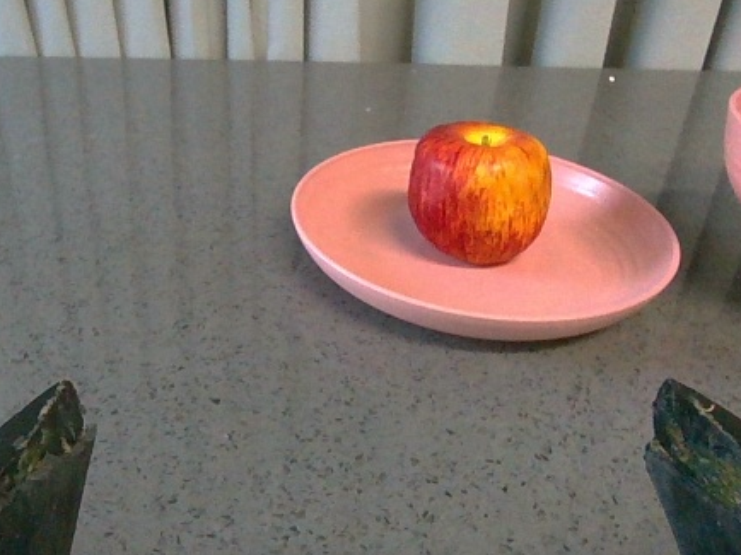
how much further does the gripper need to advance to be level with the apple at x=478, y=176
21.2 centimeters
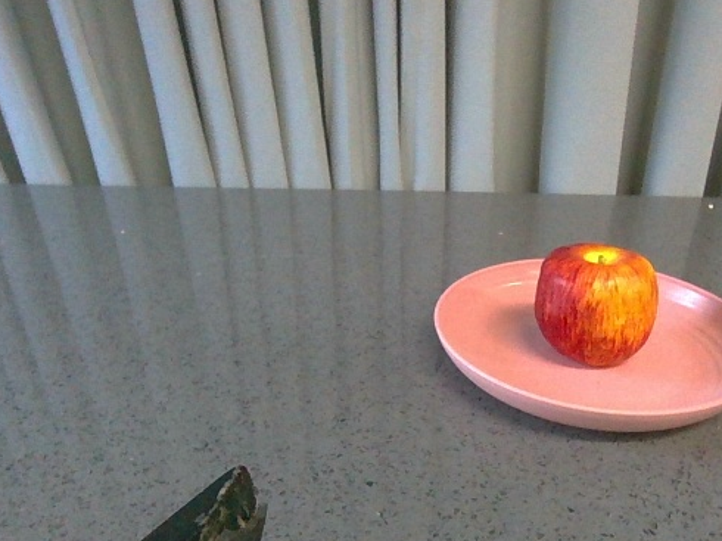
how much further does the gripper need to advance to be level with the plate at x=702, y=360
22.6 centimeters
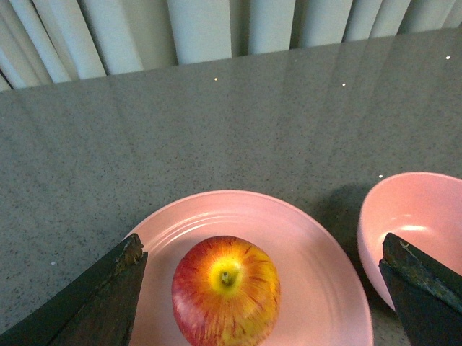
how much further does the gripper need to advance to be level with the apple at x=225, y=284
3.8 centimeters
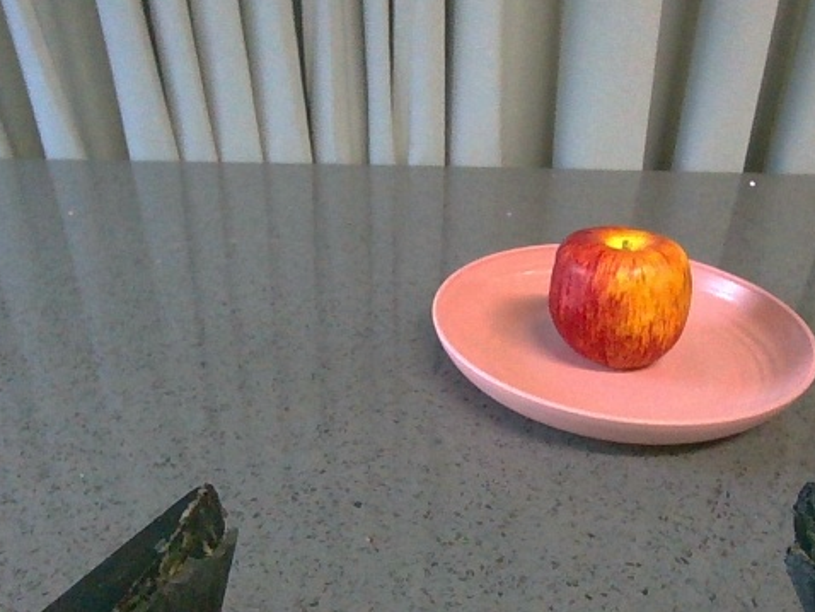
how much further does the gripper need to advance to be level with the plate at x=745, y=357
23.0 centimeters
